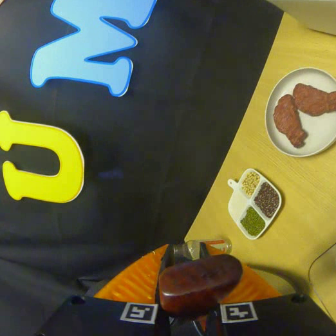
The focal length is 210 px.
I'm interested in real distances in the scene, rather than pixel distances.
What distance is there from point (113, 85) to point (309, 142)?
495mm

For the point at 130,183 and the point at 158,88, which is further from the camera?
the point at 130,183

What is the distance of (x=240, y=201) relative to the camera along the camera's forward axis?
0.520 m

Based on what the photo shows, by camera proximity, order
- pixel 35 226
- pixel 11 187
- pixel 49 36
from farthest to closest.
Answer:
pixel 35 226, pixel 11 187, pixel 49 36

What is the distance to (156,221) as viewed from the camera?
0.761 m

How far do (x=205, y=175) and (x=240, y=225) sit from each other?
0.247 metres

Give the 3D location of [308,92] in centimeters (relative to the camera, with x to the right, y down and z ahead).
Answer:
(28.0, -17.3, 32.0)

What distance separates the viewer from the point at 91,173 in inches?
24.21

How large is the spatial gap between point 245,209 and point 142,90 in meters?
0.449

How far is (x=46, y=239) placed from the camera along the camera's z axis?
2.248ft

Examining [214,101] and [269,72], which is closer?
[269,72]

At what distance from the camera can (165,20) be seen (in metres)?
0.426

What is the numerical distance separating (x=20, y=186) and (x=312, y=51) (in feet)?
3.050

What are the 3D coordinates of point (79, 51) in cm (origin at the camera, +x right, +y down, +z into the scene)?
(-24.6, -34.4, 42.9)

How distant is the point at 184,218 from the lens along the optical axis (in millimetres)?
782

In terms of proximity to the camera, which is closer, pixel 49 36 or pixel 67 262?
pixel 49 36

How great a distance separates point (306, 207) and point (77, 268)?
90.1cm

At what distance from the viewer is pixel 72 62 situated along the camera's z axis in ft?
1.448

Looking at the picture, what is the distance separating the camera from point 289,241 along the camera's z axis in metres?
0.358

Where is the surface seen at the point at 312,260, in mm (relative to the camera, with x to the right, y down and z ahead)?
(269, 207, 289)

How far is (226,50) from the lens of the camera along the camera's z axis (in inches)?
19.32

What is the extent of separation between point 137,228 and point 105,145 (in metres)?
0.379

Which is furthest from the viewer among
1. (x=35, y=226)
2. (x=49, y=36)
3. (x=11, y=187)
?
(x=35, y=226)
